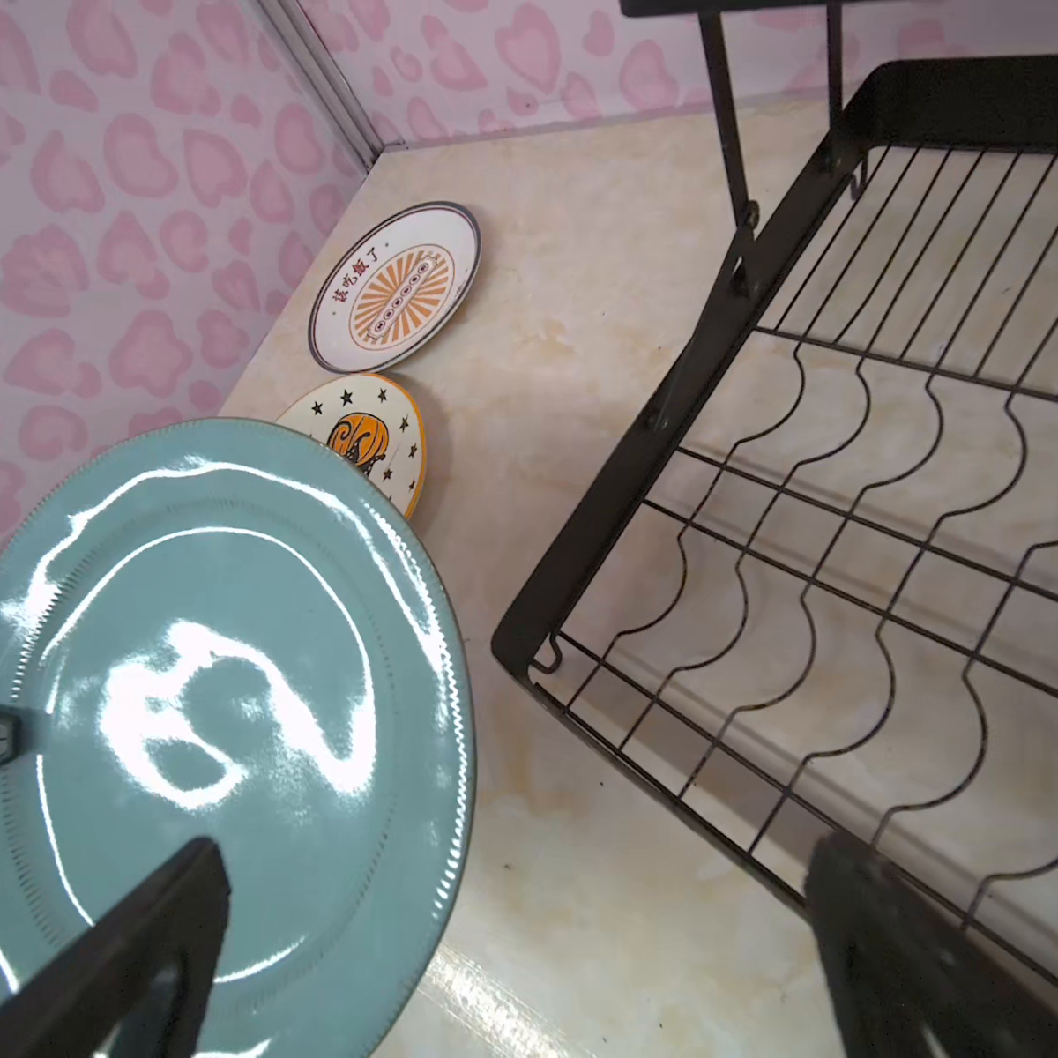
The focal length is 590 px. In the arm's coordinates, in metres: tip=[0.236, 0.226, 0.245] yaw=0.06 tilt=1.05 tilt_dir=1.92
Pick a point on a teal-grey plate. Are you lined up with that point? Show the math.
Teal-grey plate: pixel (212, 611)
Going straight down, the gripper lands at: (728, 880)
Gap right in the image: about -0.140 m
Gap up in the image: about 0.082 m
Image right, in the arm's axes = (cos(yaw), sin(yaw)) = (cos(0.06), sin(0.06)) = (0.998, 0.060)
Image up, in the arm's axes = (-sin(yaw), cos(yaw)) = (-0.060, 0.998)
Move = gap right * image right + gap up * image up = -0.140 * (0.998, 0.060) + 0.082 * (-0.060, 0.998) = (-0.145, 0.073) m
Target = tip + move = (0.236, 0.226) + (-0.145, 0.073) = (0.091, 0.299) m
Distance to move = sqrt((-0.145)^2 + 0.073^2) = 0.162 m
Lined up (within 0.02 m)? 0.162 >= 0.02, so no
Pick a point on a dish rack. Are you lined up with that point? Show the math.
Dish rack: pixel (942, 592)
Going straight down, the gripper lands at: (728, 880)
Gap right in the image: about 0.120 m
Gap up in the image: about 0.112 m
Image right, in the arm's axes = (cos(yaw), sin(yaw)) = (cos(0.06), sin(0.06)) = (0.998, 0.060)
Image up, in the arm's axes = (-sin(yaw), cos(yaw)) = (-0.060, 0.998)
Move = gap right * image right + gap up * image up = 0.120 * (0.998, 0.060) + 0.112 * (-0.060, 0.998) = (0.113, 0.119) m
Target = tip + move = (0.236, 0.226) + (0.113, 0.119) = (0.349, 0.345) m
Distance to move = sqrt(0.113^2 + 0.119^2) = 0.164 m
Lined up (within 0.02 m)? 0.164 >= 0.02, so no
